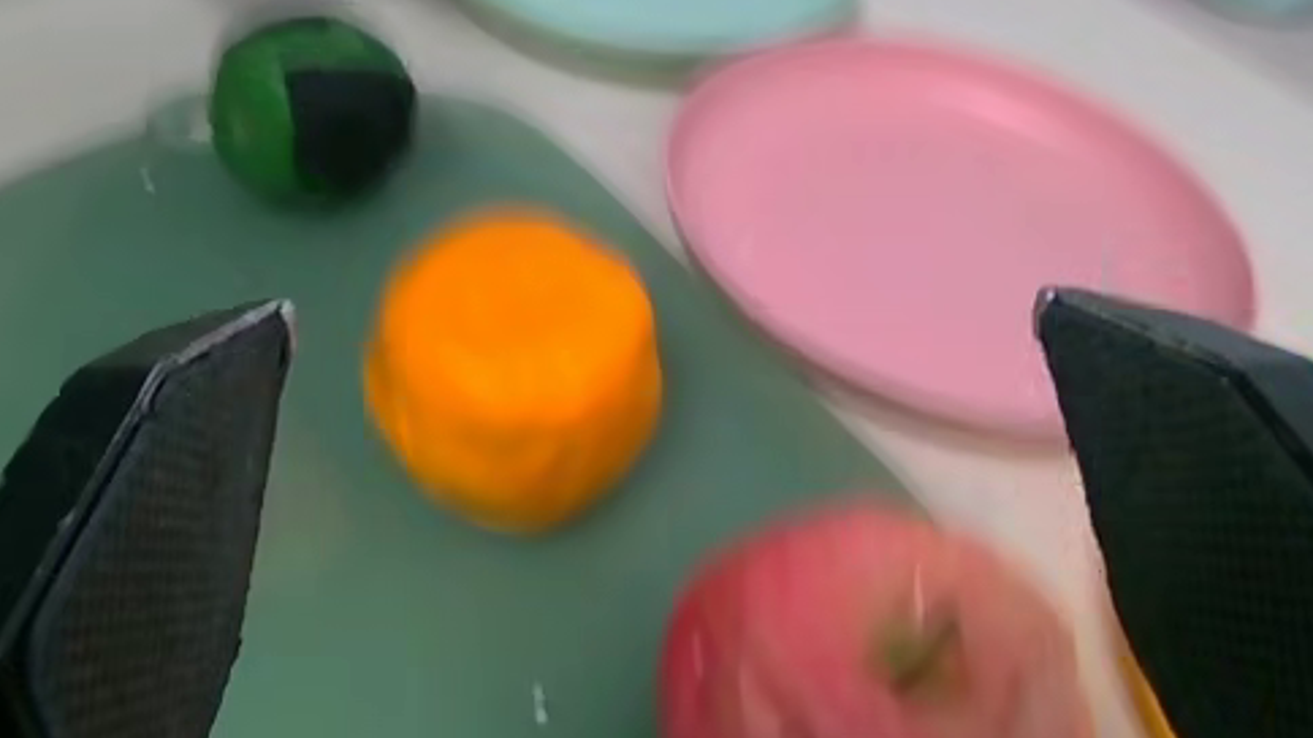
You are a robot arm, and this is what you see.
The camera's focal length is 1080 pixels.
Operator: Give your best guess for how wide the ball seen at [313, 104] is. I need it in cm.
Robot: Roughly 6.0 centimetres
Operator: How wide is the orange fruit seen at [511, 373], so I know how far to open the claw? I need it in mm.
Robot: Roughly 66 millimetres
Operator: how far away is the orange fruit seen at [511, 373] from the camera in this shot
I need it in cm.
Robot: Roughly 22.8 centimetres
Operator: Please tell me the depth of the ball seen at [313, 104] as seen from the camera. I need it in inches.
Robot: Roughly 12.0 inches
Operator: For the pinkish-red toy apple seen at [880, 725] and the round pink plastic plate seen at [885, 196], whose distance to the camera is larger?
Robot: The round pink plastic plate
